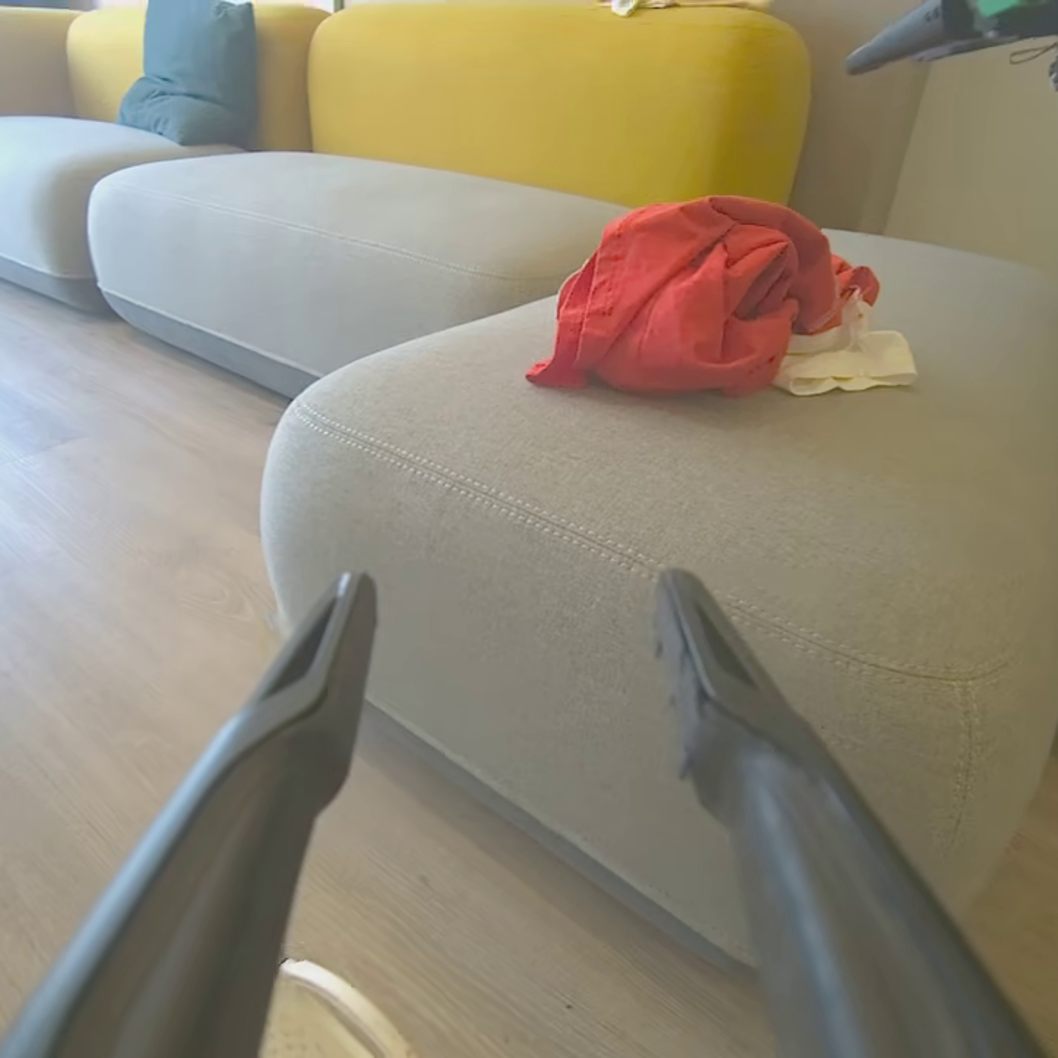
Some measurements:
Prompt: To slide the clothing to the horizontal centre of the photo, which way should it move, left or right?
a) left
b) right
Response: a

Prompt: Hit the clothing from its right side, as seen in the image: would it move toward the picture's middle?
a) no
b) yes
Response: b

